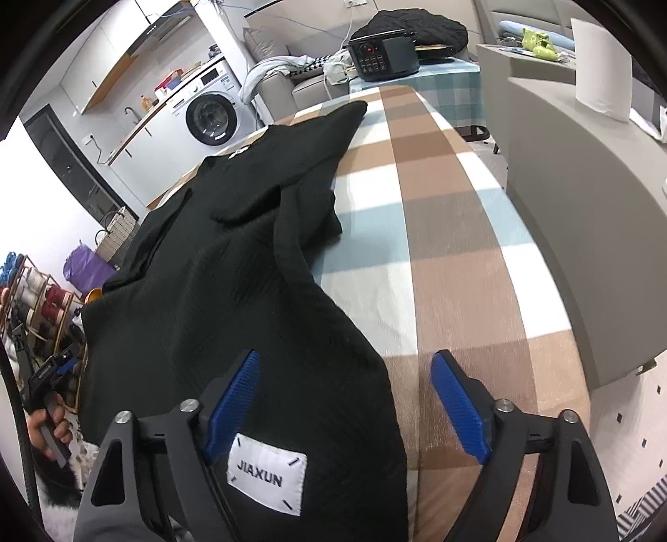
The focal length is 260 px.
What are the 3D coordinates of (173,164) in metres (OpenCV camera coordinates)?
(-1.914, -1.379, 2.144)

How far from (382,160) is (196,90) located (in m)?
2.39

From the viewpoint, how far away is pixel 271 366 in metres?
0.17

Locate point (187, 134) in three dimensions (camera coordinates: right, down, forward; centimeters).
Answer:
(-158.0, -154.2, 187.2)

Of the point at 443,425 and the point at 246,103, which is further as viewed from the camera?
the point at 246,103

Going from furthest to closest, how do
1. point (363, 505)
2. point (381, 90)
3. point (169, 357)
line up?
point (381, 90), point (169, 357), point (363, 505)

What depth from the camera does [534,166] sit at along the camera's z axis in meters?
0.26

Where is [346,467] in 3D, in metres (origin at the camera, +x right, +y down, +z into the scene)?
(0.001, 0.097, 0.115)

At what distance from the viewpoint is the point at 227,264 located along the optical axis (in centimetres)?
21.4

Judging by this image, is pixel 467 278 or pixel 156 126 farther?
pixel 156 126

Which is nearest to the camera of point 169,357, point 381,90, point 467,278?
point 467,278

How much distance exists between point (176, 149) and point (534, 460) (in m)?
3.11

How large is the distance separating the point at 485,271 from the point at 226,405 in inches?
6.48

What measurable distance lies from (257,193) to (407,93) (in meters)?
0.36

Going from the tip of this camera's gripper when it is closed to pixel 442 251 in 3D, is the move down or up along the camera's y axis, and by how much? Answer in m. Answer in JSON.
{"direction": "up", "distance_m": 0.063}

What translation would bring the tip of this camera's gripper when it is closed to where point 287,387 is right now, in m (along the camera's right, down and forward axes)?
(-0.039, 0.028, 0.025)

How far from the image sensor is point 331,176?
25.7 cm

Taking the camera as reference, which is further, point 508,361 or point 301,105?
point 301,105

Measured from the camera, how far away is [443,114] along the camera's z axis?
0.89 metres

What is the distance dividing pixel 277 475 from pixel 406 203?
23.0 centimetres

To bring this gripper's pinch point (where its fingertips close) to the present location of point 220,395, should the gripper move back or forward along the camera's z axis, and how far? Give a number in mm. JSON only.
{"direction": "back", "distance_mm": 53}

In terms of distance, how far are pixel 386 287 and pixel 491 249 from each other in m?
0.08

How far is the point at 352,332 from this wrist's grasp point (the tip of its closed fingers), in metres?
0.02

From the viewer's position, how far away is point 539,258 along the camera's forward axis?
143 millimetres

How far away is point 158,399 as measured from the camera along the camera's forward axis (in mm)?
180

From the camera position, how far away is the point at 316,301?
0.507 feet

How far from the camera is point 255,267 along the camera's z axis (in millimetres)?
204
